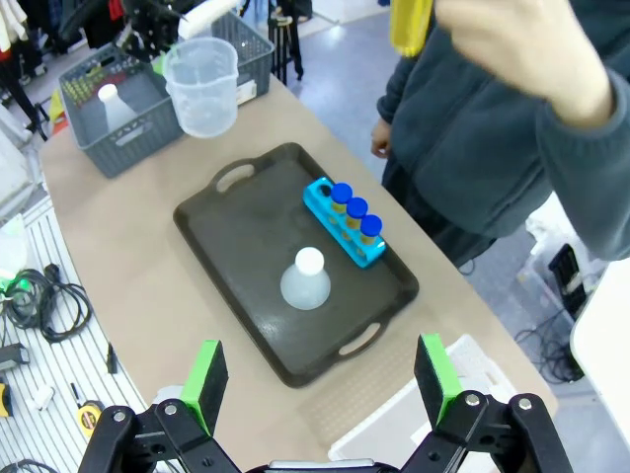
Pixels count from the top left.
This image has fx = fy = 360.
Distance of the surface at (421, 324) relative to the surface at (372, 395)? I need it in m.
0.15 m.

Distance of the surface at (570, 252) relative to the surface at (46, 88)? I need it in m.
3.38 m.

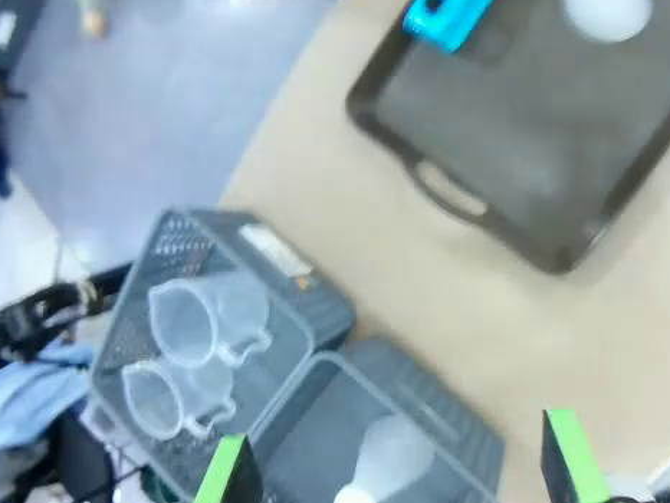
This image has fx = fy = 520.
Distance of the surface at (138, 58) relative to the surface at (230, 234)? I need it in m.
1.70 m.

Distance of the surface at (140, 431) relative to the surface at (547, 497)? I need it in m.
0.51 m.

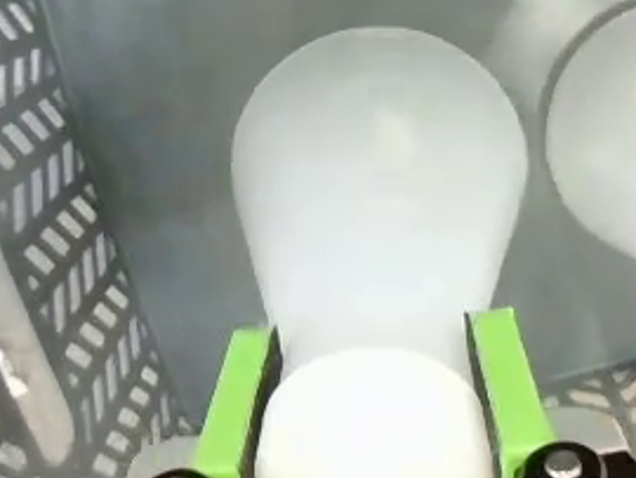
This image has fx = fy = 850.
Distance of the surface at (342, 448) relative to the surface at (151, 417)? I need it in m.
0.19 m.

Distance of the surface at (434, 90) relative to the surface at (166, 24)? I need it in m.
0.10 m.

